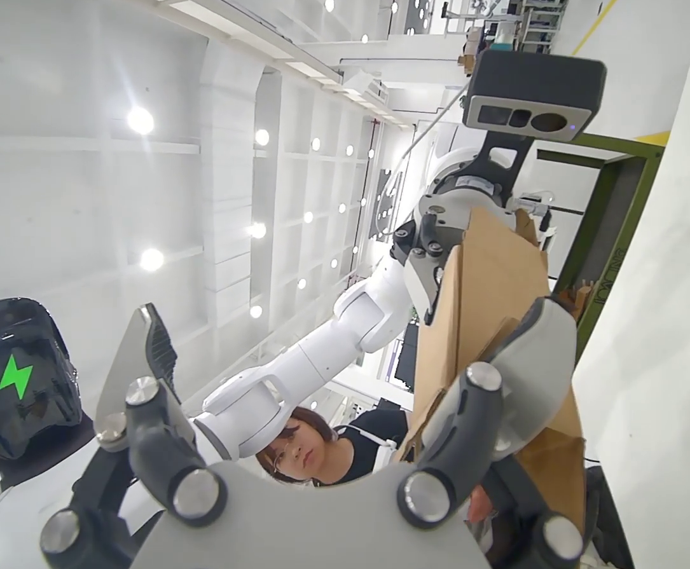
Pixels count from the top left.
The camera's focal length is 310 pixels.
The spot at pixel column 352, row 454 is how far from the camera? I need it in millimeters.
Around 778 millimeters.
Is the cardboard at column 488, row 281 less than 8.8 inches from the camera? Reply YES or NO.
YES
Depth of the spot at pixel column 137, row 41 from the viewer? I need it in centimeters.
It's roughly 292.1 centimeters from the lens.
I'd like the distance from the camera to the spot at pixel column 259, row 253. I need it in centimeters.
Close to 480.2 centimeters.
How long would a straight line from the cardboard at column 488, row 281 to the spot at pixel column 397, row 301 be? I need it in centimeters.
Somewhere around 31.6 centimeters.
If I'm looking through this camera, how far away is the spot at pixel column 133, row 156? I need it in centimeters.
318.7 centimeters from the camera.
